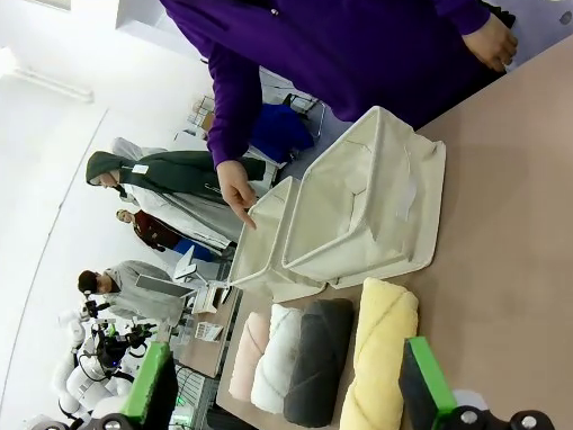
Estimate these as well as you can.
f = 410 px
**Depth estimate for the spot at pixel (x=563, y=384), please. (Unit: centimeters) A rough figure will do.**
29 centimeters.

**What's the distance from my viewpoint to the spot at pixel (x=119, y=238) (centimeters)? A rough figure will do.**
550 centimeters.

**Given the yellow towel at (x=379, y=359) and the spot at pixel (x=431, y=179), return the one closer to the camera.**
The yellow towel at (x=379, y=359).

